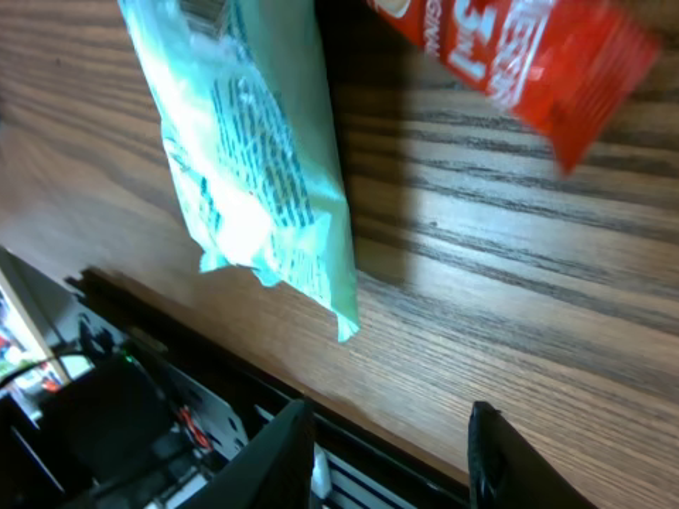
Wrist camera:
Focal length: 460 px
How far away along the pointing direction is the teal packet at pixel column 255, row 156 from the gripper fingertips? Round it. Tell me briefly. -> 0.05 m.
Teleop question: on the wrist feed, do I drive up or down to aim at the teal packet at pixel column 255, row 156? Answer in a sentence. -> I'd say up.
Operator question: is the teal packet at pixel column 255, row 156 on the right of the gripper? Answer yes or no. -> no
